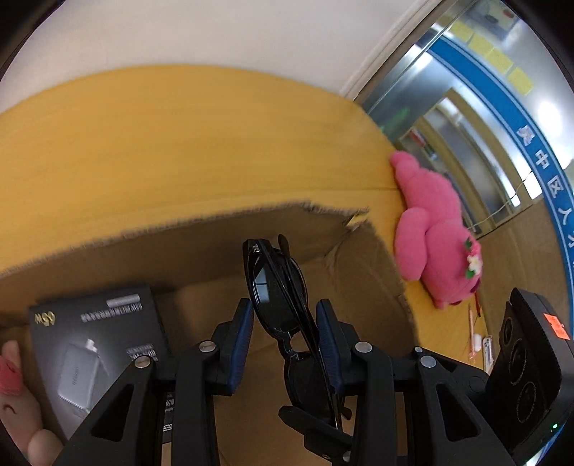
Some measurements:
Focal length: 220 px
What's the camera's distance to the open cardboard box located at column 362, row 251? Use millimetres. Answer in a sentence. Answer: From the lens, the open cardboard box located at column 362, row 251 is about 189 mm away.
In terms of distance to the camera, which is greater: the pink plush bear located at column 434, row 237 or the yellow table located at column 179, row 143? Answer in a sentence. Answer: From the camera's viewpoint, the farther of the pink plush bear located at column 434, row 237 and the yellow table located at column 179, row 143 is the pink plush bear.
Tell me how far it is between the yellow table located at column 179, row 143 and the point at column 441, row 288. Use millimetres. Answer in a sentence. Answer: As the crow flies, the yellow table located at column 179, row 143 to the point at column 441, row 288 is 409 mm.
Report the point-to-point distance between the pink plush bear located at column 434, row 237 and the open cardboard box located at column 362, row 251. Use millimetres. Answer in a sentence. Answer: In the real scene, the pink plush bear located at column 434, row 237 and the open cardboard box located at column 362, row 251 are separated by 192 mm, point to point.
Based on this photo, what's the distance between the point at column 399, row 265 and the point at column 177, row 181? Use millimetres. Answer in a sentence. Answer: In the real scene, the point at column 399, row 265 and the point at column 177, row 181 are separated by 305 mm, point to point.
